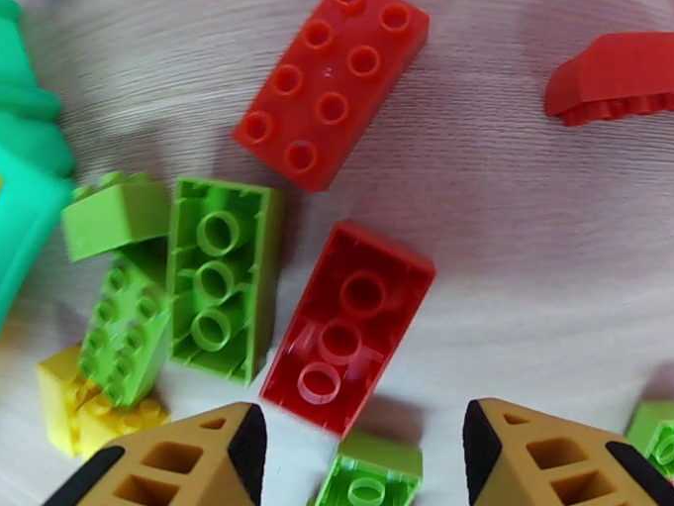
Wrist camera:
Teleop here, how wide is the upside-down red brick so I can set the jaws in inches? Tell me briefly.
1.2 inches, roughly.
